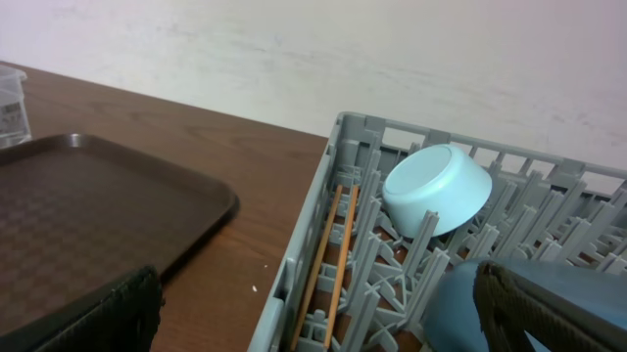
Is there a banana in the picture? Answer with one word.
No
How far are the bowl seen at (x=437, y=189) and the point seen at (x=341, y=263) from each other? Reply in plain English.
I'd say 0.117m.
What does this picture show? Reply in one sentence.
A grey dish rack holding blue dishes and two thin wooden sticks stands on a brown wooden table beside a dark tray, with a plain pale wall behind.
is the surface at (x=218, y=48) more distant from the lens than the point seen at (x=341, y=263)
Yes.
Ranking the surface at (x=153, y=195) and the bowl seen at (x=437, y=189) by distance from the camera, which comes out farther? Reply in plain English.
I'd go with the surface at (x=153, y=195).
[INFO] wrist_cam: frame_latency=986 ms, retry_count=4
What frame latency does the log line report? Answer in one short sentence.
The frame latency is 986 ms.
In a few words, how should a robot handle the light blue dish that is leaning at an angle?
Grip its rim gently and lift.
